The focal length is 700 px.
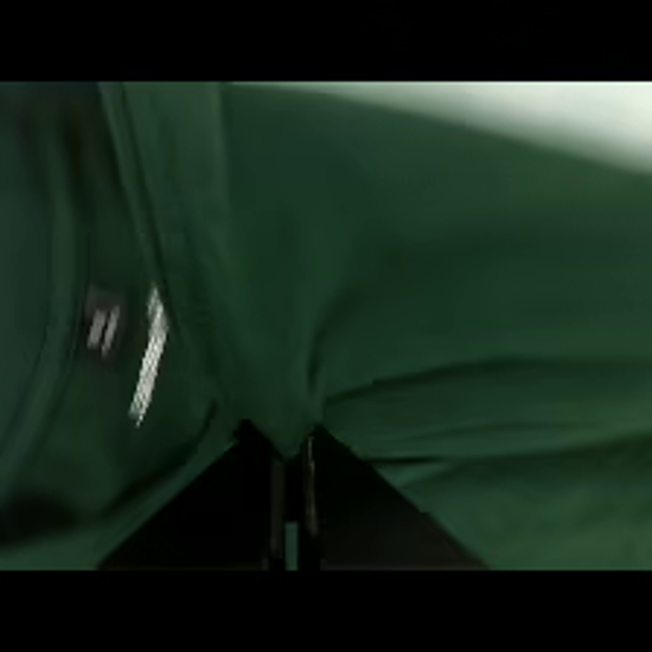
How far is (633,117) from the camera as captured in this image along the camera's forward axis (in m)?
0.271

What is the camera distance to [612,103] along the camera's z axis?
266mm

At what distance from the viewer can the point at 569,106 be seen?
25.9 cm

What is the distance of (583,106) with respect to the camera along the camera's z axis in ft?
0.859
